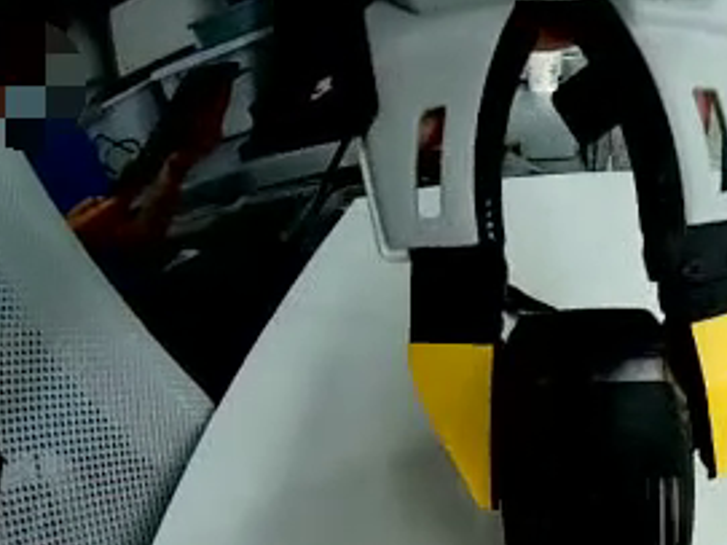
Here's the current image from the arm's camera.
Q: Is it the case that pixel (x=360, y=414) is closer to the camera than pixel (x=218, y=540)?
A: no
Q: What distance is pixel (x=336, y=288) from the camera at? [cm] No need to be exact. Leave out the unit.
A: 37
Q: How much distance separates the camera from pixel (x=242, y=535)? [cm] No need to be exact. Leave out the unit.
A: 21
Q: At what distance from the camera does pixel (x=376, y=291) appear? [cm] No need to be exact. Leave out the unit.
A: 35
Q: What's the depth of pixel (x=532, y=242) in this frame? [cm] No need to be exact. Leave out the unit.
A: 36
Q: Where along the depth axis is pixel (x=95, y=530), counting from the camera? [cm] No need to be exact. Leave out the unit.
A: 22
